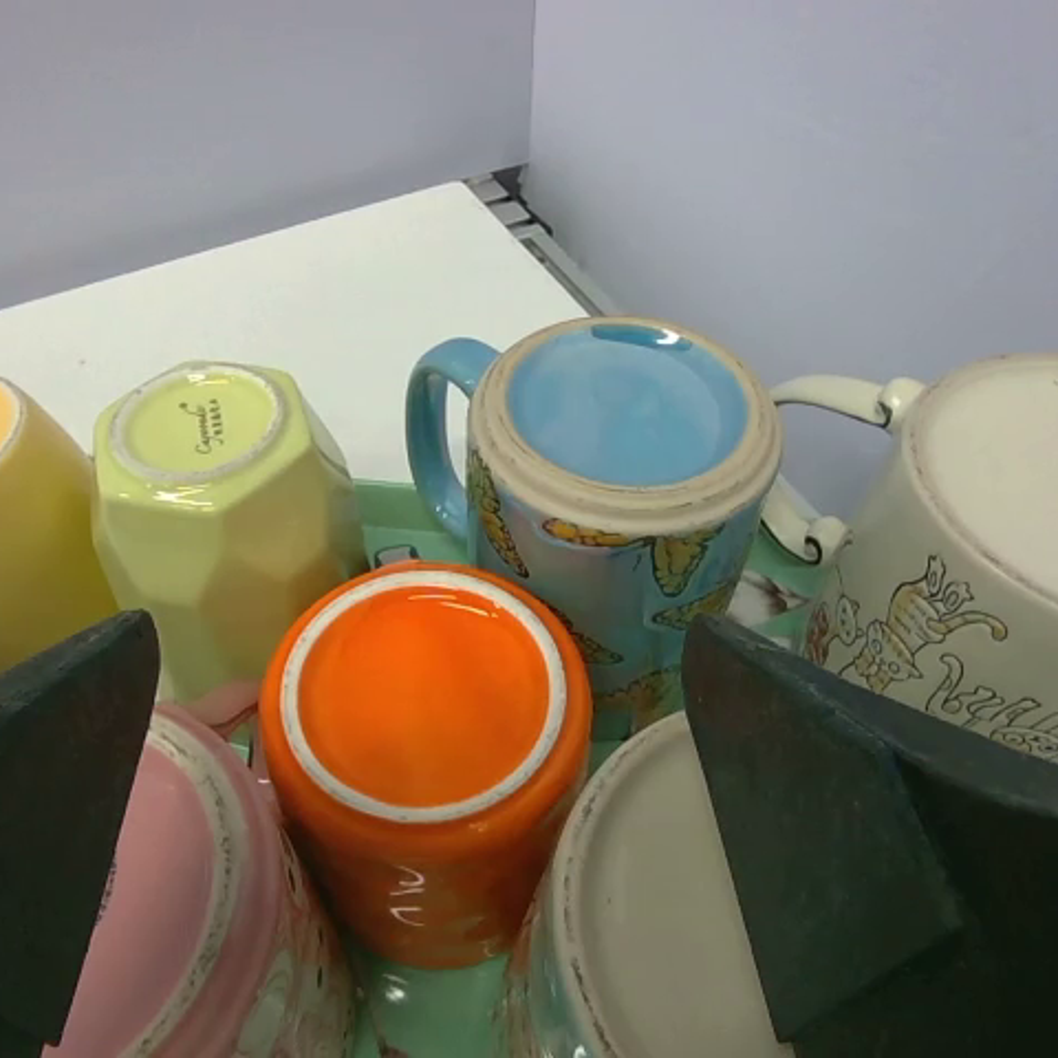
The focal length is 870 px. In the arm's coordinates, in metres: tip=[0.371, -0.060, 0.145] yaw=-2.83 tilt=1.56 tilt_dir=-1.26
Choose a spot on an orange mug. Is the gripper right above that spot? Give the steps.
Orange mug: at (426, 717)
Spot straight below the gripper: (439, 776)
Gap right in the picture ≈ -0.003 m
Gap up in the picture ≈ 0.015 m
Picture right, in the arm's axes = (cos(yaw), sin(yaw)) = (cos(-2.83), sin(-2.83)) = (-0.952, -0.307)
Picture up, in the arm's axes = (-sin(yaw), cos(yaw)) = (0.307, -0.952)
Move = gap right × picture right + gap up × picture up = -0.003 × (-0.952, -0.307) + 0.015 × (0.307, -0.952) = (0.007, -0.013) m
Target = tip + move = (0.371, -0.060) + (0.007, -0.013) = (0.378, -0.073) m
Length of the move = √(0.007² + (-0.013)²) = 0.015 m
Lined up (within 0.02 m)? 0.015 < 0.02, so yes
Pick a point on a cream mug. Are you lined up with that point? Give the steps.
Cream mug: at (675, 926)
Spot straight below the gripper: (439, 776)
Gap right in the picture ≈ 0.037 m
Gap up in the picture ≈ -0.046 m
Picture right, in the arm's axes = (cos(yaw), sin(yaw)) = (cos(-2.83), sin(-2.83)) = (-0.952, -0.307)
Picture up, in the arm's axes = (-sin(yaw), cos(yaw)) = (0.307, -0.952)
Move = gap right × picture right + gap up × picture up = 0.037 × (-0.952, -0.307) + (-0.046) × (0.307, -0.952) = (-0.049, 0.032) m
Target = tip + move = (0.371, -0.060) + (-0.049, 0.032) = (0.322, -0.028) m
Length of the move = √((-0.049)² + 0.032²) = 0.059 m
Lined up (within 0.02 m)? 0.059 ≥ 0.02, so no
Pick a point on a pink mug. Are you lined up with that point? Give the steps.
Pink mug: at (168, 926)
Spot straight below the gripper: (439, 776)
Gap right in the picture ≈ -0.045 m
Gap up in the picture ≈ -0.039 m
Picture right, in the arm's axes = (cos(yaw), sin(yaw)) = (cos(-2.83), sin(-2.83)) = (-0.952, -0.307)
Picture up, in the arm's axes = (-sin(yaw), cos(yaw)) = (0.307, -0.952)
Move = gap right × picture right + gap up × picture up = -0.045 × (-0.952, -0.307) + (-0.039) × (0.307, -0.952) = (0.031, 0.051) m
Target = tip + move = (0.371, -0.060) + (0.031, 0.051) = (0.402, -0.009) m
Length of the move = √(0.031² + 0.051²) = 0.060 m
Lined up (within 0.02 m)? 0.060 ≥ 0.02, so no
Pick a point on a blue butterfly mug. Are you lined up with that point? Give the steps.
Blue butterfly mug: at (620, 430)
Spot straight below the gripper: (439, 776)
Gap right in the picture ≈ 0.049 m
Gap up in the picture ≈ 0.079 m
Picture right, in the arm's axes = (cos(yaw), sin(yaw)) = (cos(-2.83), sin(-2.83)) = (-0.952, -0.307)
Picture up, in the arm's axes = (-sin(yaw), cos(yaw)) = (0.307, -0.952)
Move = gap right × picture right + gap up × picture up = 0.049 × (-0.952, -0.307) + 0.079 × (0.307, -0.952) = (-0.022, -0.090) m
Target = tip + move = (0.371, -0.060) + (-0.022, -0.090) = (0.349, -0.150) m
Length of the move = √((-0.022)² + (-0.090)²) = 0.093 m
Lined up (within 0.02 m)? 0.093 ≥ 0.02, so no
